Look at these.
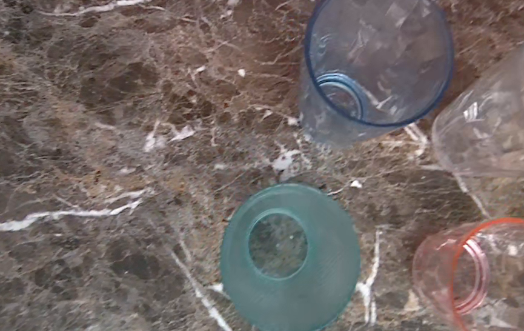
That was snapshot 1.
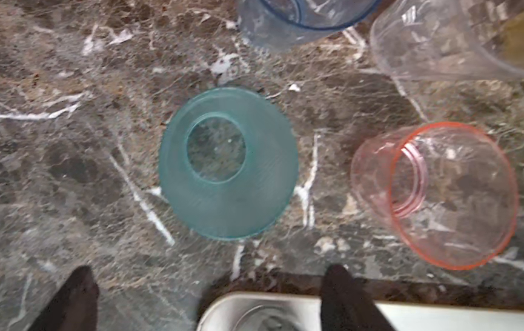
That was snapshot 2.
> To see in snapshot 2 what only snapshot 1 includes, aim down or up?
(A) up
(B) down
(A) up
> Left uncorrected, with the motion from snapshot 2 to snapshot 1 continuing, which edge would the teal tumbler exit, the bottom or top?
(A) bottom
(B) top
(A) bottom
